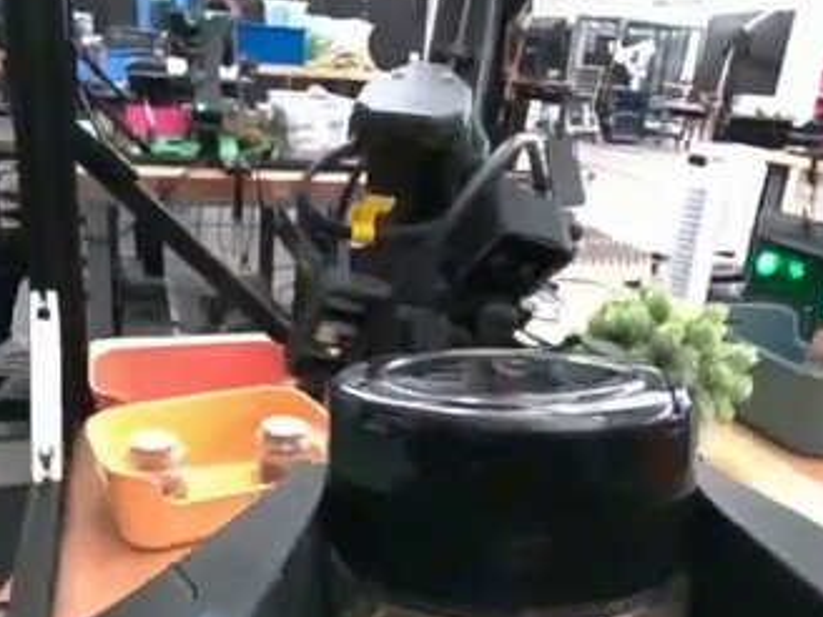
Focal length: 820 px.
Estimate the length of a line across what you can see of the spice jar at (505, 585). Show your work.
True size ≈ 3.9 cm
Opposite edges: (334, 585), (686, 585)
Size in pixels = 686 - 334 = 352 px
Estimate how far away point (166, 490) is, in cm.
51.9
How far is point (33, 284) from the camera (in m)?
0.63
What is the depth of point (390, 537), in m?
0.09
